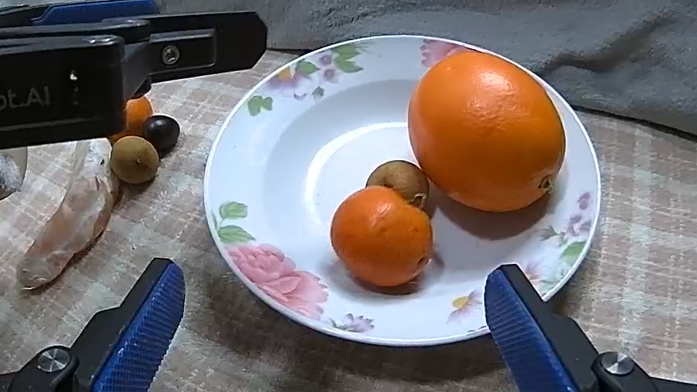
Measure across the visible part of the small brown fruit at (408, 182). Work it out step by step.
Real span ≈ 2.6 cm
Edge pixels: (375, 168), (429, 191)
Apparent span = √((429 - 375)² + (191 - 168)²) = 59 px
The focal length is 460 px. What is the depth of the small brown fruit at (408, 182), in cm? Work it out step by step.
Depth = focal length × real span / apparent span = 460 × 2.6 / 59 = 20.3 cm
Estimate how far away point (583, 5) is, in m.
0.235
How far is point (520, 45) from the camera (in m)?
0.255
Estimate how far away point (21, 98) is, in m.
0.079
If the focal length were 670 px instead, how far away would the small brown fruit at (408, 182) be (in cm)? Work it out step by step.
Depth = focal length × real span / apparent span = 670 × 2.6 / 59 = 29.5 cm
